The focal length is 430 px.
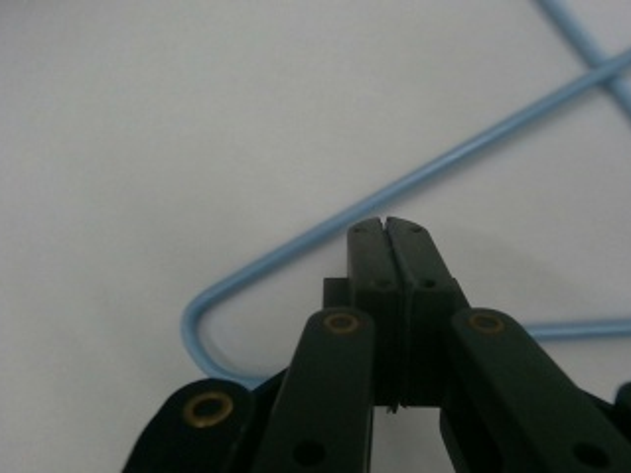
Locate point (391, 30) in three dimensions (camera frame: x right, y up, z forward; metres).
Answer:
(0.026, 0.071, 0.146)

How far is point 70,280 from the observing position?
15.0 centimetres

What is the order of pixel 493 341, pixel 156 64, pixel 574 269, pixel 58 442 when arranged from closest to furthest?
pixel 493 341, pixel 574 269, pixel 58 442, pixel 156 64

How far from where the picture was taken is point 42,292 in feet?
0.49

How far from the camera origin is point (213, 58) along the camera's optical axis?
0.16 m

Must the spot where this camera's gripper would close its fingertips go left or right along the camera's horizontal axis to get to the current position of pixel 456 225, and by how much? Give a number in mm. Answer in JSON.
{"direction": "right", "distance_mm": 26}

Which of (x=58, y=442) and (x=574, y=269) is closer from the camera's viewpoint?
(x=574, y=269)

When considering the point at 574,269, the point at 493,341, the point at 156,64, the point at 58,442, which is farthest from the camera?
the point at 156,64

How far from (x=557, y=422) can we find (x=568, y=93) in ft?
0.38

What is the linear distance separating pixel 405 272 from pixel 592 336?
7.0 cm

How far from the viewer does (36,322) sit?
14.8 centimetres

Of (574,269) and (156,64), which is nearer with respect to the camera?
(574,269)

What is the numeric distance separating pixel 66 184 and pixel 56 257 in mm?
27

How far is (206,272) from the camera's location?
0.14m

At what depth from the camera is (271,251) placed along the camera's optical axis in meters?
0.14

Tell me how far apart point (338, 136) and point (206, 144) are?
4.6cm

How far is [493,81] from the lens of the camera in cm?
13.4

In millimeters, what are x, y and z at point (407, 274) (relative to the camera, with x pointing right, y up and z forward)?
(17, -7, 78)

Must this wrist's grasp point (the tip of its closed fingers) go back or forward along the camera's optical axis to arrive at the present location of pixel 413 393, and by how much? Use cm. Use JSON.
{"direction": "back", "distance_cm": 3.7}

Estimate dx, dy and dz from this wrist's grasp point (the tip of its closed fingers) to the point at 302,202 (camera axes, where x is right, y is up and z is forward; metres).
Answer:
(-0.020, 0.017, 0.027)

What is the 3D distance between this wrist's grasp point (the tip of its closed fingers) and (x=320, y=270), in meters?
0.03

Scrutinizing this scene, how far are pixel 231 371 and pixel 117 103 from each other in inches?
4.21

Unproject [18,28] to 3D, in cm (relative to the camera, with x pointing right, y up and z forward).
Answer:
(-12.0, 8.5, 18.1)

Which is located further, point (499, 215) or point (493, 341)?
point (499, 215)

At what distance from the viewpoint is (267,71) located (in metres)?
0.15

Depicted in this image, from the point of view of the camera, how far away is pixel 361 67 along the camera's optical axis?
0.477 feet

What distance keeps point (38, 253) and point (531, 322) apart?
162mm
